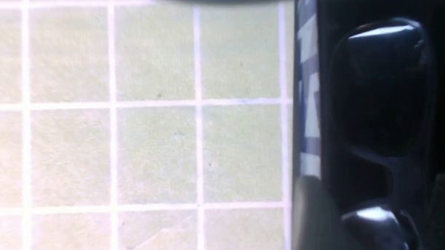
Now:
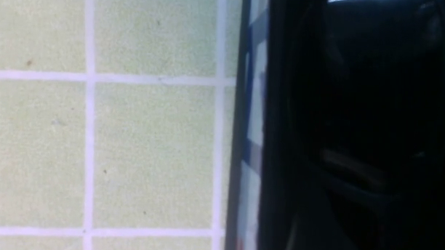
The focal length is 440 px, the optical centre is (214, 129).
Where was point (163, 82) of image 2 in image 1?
[246, 103]
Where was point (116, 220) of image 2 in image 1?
[219, 197]
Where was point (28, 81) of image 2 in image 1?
[159, 107]
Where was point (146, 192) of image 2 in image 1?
[238, 177]
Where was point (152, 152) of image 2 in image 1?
[240, 150]
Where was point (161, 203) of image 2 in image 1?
[248, 184]
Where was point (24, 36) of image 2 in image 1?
[156, 79]
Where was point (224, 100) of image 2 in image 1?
[287, 113]
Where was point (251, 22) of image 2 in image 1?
[302, 61]
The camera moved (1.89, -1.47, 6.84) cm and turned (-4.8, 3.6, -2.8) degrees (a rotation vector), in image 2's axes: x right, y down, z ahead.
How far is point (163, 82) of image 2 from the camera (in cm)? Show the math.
Same point in image 1: (246, 103)
Lens distortion: small
Without the rotation = (246, 103) rotated by (4.8, -3.6, 2.8) degrees = (221, 67)
Shift in x = 221 - 163 = 58 px
Pixels from centre = 221 - 214 = 7 px
Depth = (focal length · move right - pixels from centre · move ahead) / shift = (440 · 1.89 - 7 · 6.84) / 58 = (831.6 - 47.88) / 58 = 783.72 / 58 = 13.5 cm
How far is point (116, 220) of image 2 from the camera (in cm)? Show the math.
Same point in image 1: (219, 197)
Lens distortion: small
Without the rotation = (219, 197) rotated by (4.8, -3.6, 2.8) degrees = (189, 159)
Shift in x = 189 - 116 = 73 px
Pixels from centre = 189 - 214 = -25 px
Depth = (focal length · move right - pixels from centre · move ahead) / shift = (440 · 1.89 - (-25) · 6.84) / 73 = (831.6 - (-171)) / 73 = 1002.6 / 73 = 13.7 cm
